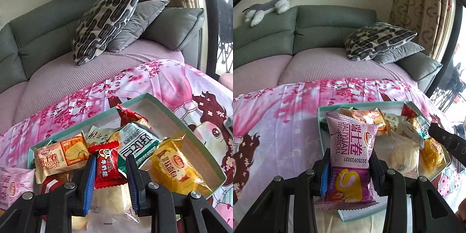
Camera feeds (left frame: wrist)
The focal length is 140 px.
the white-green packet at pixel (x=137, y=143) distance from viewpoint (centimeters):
16
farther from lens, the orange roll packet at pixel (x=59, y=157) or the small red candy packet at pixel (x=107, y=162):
orange roll packet
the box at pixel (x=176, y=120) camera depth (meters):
0.23
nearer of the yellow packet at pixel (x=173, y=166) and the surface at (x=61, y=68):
yellow packet at pixel (x=173, y=166)
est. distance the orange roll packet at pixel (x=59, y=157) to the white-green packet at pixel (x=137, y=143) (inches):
5
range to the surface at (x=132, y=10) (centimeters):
44
